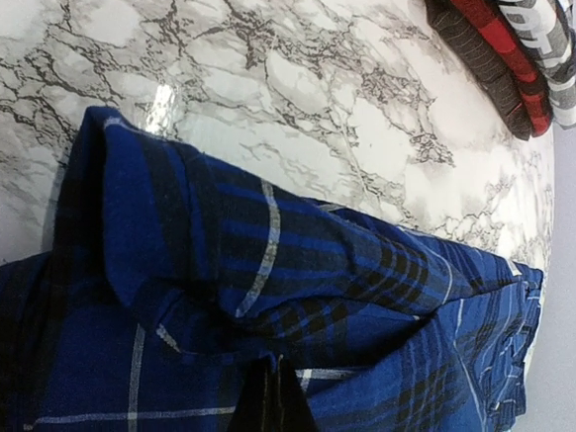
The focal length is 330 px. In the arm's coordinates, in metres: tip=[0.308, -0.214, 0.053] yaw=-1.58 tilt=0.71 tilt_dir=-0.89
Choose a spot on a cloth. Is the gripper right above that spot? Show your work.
Cloth: at (188, 271)
Where the gripper would land: (239, 350)
Gap right in the picture ≈ -0.021 m
Gap up in the picture ≈ 0.035 m
Picture right, in the arm's axes = (cos(yaw), sin(yaw)) = (cos(-1.58), sin(-1.58)) = (-0.009, -1.000)
Picture up, in the arm's axes = (-sin(yaw), cos(yaw)) = (1.000, -0.009)
Move = gap right × picture right + gap up × picture up = -0.021 × (-0.009, -1.000) + 0.035 × (1.000, -0.009) = (0.035, 0.021) m
Target = tip + move = (0.308, -0.214) + (0.035, 0.021) = (0.343, -0.193) m
Length of the move = √(0.035² + 0.021²) = 0.041 m
Lined up (within 0.02 m)? 0.041 ≥ 0.02, so no
